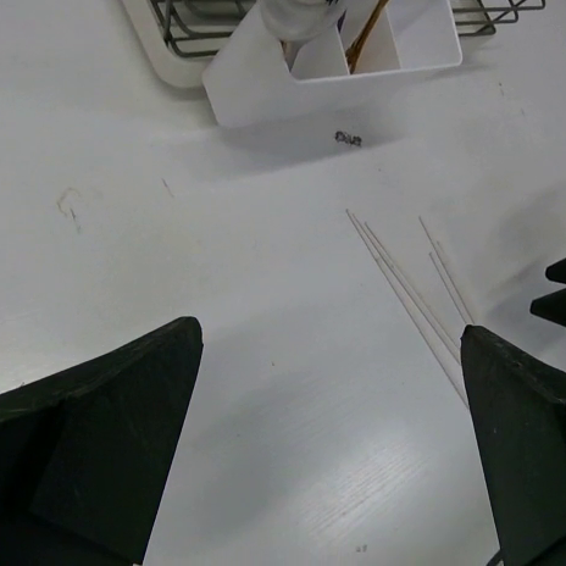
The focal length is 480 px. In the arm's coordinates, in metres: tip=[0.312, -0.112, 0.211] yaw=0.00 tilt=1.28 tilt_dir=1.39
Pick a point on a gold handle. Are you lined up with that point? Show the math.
Gold handle: pixel (366, 35)
Spot straight below the gripper: (184, 393)
Gap right in the picture: about 0.056 m
Gap up in the picture: about 0.210 m
Picture right, in the arm's axes = (cos(yaw), sin(yaw)) = (cos(0.00), sin(0.00)) = (1.000, 0.000)
Picture up, in the arm's axes = (-sin(yaw), cos(yaw)) = (0.000, 1.000)
Move = gap right * picture right + gap up * picture up = 0.056 * (1.000, 0.000) + 0.210 * (0.000, 1.000) = (0.056, 0.210) m
New position = tip + move = (0.312, -0.112) + (0.056, 0.210) = (0.368, 0.098) m
Distance to move = sqrt(0.056^2 + 0.210^2) = 0.217 m
Lined up (within 0.02 m)? 0.217 >= 0.02, so no
